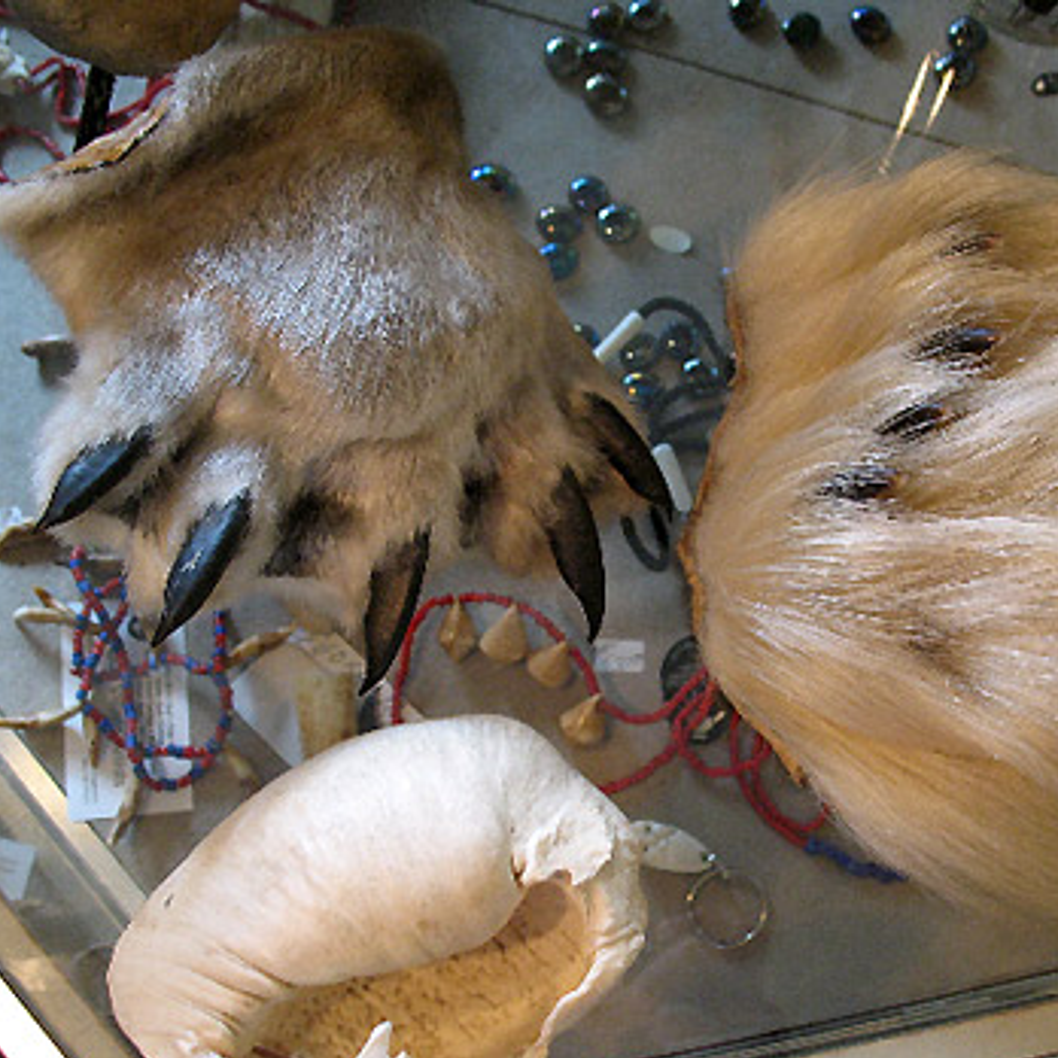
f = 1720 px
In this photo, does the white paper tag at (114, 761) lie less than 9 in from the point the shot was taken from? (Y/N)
N.
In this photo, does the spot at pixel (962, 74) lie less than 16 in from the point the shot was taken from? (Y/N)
N.
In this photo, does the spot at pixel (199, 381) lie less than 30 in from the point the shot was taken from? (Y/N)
Y.
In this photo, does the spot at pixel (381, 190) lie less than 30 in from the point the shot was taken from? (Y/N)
Y.
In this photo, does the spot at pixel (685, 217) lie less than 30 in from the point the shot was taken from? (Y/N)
Y.
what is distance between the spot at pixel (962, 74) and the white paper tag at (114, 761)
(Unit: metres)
0.335 m.
